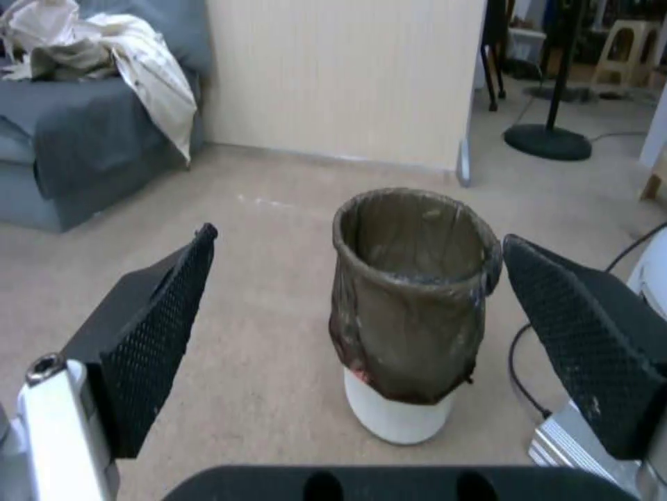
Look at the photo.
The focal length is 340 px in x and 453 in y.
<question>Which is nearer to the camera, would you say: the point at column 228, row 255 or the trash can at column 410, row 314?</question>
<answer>trash can at column 410, row 314</answer>
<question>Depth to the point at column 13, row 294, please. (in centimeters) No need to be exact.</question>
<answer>80</answer>
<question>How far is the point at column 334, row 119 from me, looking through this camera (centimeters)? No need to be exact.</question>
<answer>153</answer>
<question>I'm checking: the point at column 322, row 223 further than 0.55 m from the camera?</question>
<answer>Yep</answer>
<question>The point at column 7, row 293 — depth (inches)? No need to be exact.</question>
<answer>32</answer>
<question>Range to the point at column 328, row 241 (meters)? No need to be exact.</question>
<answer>1.04</answer>
